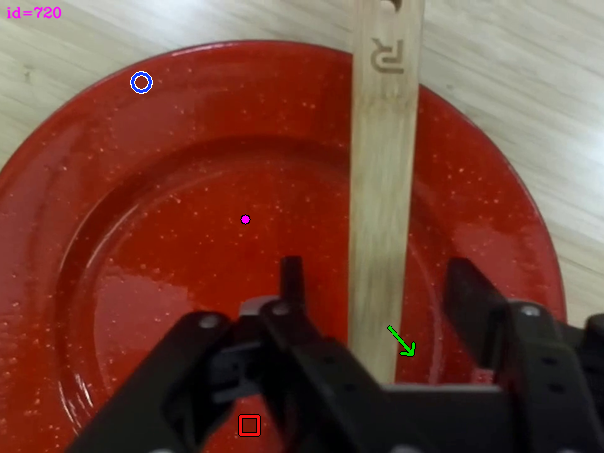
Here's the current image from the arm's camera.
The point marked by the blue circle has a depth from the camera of 17.4cm.
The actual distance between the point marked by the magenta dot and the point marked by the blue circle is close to 6.9cm.
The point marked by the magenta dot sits 20.2cm from the camera.
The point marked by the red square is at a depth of 21.8cm.
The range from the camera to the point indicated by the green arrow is 21.2cm.
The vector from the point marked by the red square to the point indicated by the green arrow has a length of 8.3cm.
